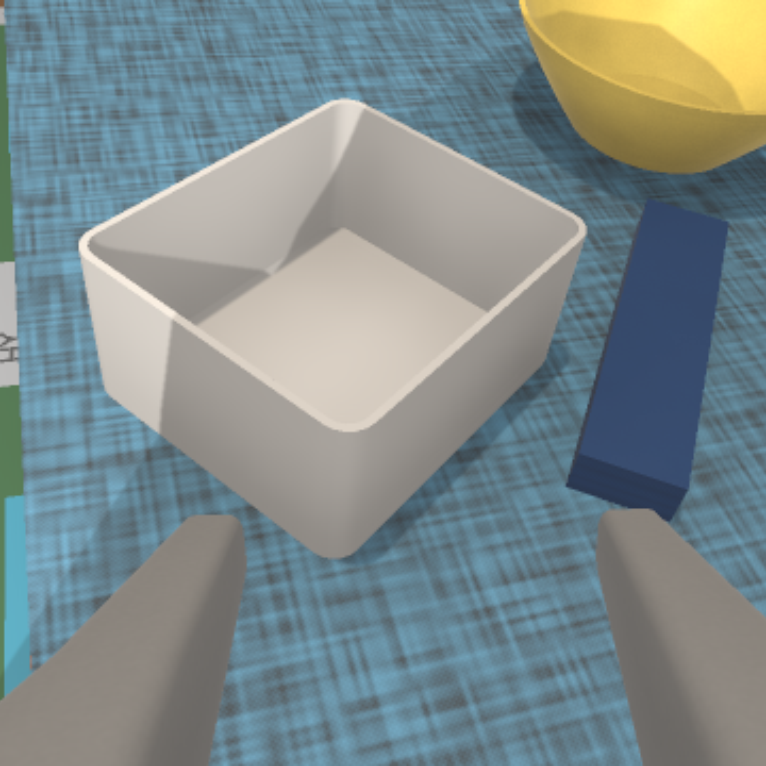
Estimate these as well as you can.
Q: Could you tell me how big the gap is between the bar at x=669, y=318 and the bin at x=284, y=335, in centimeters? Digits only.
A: 1.5
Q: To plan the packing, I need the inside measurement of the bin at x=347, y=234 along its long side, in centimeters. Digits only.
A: 9.3
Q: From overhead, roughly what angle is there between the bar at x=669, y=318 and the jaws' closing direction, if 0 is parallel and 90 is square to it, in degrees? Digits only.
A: 71
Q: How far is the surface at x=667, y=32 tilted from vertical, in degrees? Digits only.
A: 36
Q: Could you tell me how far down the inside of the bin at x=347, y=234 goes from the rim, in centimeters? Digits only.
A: 4.4
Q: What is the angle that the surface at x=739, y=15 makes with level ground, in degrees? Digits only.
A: 57
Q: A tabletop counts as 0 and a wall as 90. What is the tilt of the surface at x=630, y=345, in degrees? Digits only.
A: 0
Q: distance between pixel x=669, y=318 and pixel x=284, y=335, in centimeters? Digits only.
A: 10.9
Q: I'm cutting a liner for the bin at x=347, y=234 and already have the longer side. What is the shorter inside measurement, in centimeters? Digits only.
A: 8.0
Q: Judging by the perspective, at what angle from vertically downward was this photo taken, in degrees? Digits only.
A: 43
